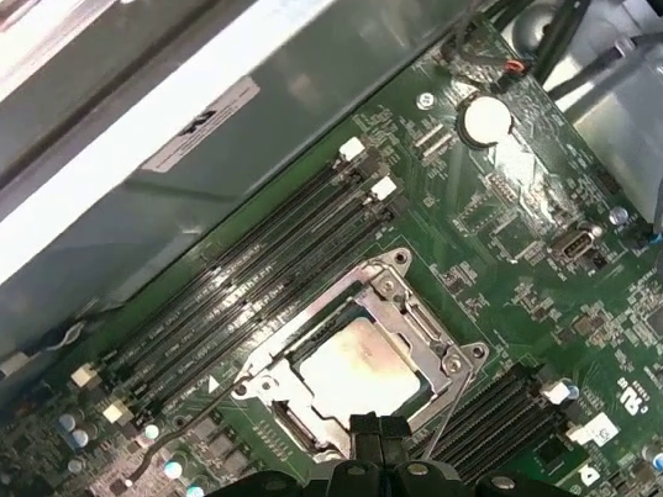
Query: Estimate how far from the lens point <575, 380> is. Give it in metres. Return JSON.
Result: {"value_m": 0.223}
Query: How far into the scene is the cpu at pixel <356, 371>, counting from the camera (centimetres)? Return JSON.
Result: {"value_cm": 21.7}
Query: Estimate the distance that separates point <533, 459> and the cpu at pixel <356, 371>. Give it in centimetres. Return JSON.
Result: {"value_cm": 9.3}
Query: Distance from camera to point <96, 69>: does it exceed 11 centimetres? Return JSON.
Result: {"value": false}
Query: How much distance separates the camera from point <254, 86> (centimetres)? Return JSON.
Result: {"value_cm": 11.1}
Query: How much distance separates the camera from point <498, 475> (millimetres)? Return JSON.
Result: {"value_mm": 109}
